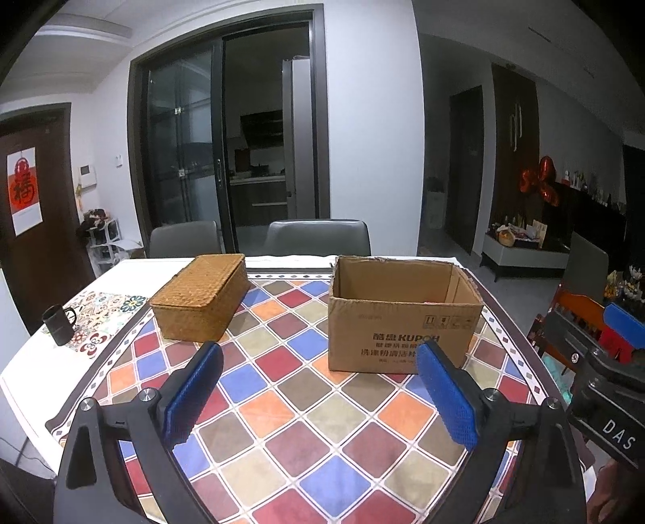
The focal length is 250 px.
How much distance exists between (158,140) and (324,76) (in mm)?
1326

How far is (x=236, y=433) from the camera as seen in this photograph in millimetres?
290

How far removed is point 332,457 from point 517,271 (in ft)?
9.111

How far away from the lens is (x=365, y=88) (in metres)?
1.149

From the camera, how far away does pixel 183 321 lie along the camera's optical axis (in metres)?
0.441

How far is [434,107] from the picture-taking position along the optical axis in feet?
9.059

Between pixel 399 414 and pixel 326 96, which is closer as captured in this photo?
pixel 399 414

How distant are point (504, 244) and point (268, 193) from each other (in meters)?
3.058

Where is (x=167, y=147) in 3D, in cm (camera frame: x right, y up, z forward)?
(-116.8, 96.9, 145.6)

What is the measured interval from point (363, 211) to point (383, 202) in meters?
0.137

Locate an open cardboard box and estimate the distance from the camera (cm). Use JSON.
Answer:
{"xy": [403, 327], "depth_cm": 33.3}

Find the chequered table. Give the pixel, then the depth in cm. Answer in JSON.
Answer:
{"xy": [282, 407], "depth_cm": 33.6}

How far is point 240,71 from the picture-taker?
8.254 feet

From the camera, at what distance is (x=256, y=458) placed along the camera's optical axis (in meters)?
0.257

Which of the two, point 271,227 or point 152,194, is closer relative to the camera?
point 271,227

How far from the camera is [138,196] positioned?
1.534m

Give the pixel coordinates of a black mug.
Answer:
(59, 325)

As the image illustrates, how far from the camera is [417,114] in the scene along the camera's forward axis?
3.911ft

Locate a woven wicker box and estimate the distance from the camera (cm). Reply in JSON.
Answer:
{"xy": [202, 296], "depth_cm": 45.3}

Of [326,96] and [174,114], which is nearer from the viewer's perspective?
[326,96]

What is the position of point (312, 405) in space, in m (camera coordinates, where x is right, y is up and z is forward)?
(-0.010, -0.200, 0.341)
